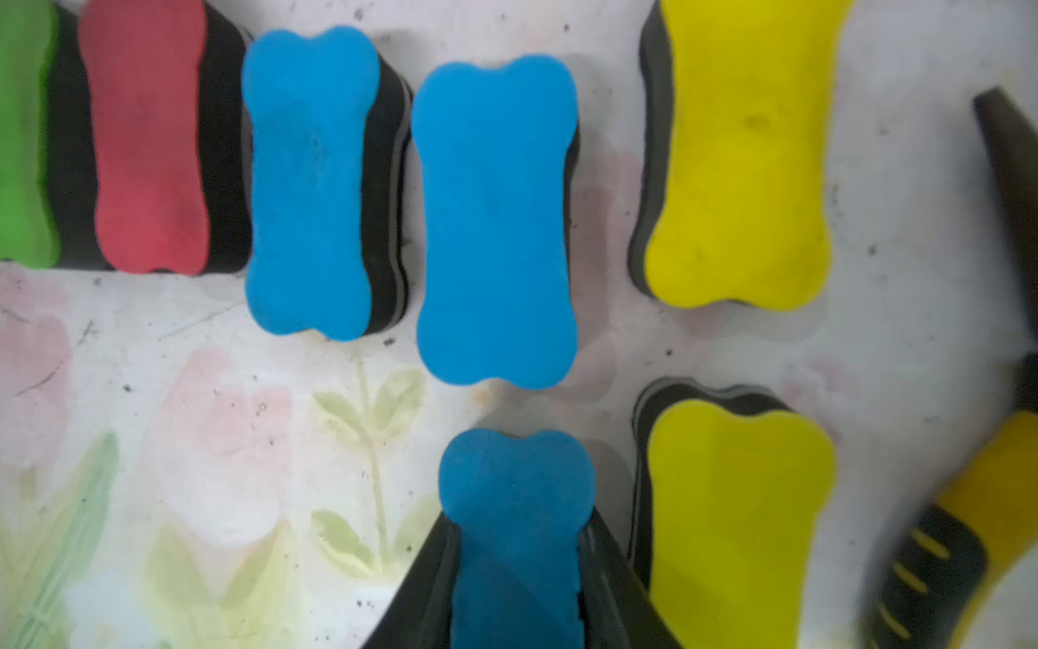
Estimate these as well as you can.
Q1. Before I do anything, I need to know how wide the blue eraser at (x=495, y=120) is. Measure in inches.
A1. around 1.3 inches

